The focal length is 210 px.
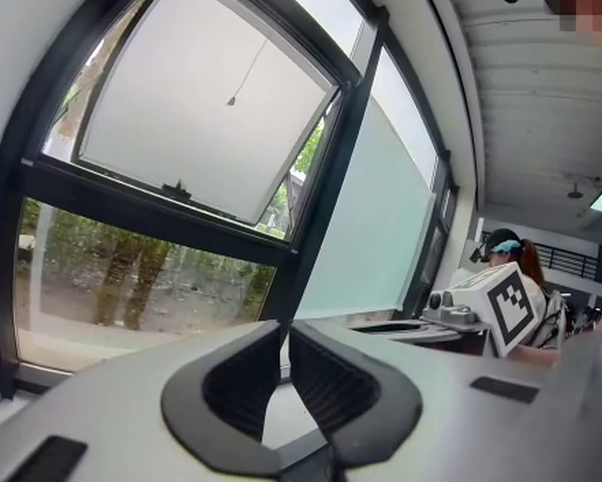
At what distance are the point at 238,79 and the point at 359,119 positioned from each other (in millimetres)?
518

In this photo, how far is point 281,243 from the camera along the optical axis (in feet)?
2.388

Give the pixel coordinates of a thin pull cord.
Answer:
[245, 79]

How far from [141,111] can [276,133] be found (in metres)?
0.540

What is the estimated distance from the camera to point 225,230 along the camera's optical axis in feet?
1.851

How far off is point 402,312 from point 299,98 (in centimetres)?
212.5

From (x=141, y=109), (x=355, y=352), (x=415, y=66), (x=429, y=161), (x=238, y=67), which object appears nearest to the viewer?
(x=355, y=352)

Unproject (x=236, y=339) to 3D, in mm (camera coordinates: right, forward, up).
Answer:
(-28, 85, -44)

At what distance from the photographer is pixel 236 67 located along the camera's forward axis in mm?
585

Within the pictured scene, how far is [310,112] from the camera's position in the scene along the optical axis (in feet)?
2.776

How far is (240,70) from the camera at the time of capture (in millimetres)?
598

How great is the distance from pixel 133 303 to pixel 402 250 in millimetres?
1904

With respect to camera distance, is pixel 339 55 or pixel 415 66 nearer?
pixel 339 55

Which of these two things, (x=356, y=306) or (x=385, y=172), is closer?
(x=385, y=172)

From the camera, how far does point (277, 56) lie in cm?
62.8

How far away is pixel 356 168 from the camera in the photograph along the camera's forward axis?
1056 millimetres

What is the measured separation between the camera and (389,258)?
1.611 m

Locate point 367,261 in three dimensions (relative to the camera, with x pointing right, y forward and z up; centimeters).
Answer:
(45.4, 137.8, -14.2)
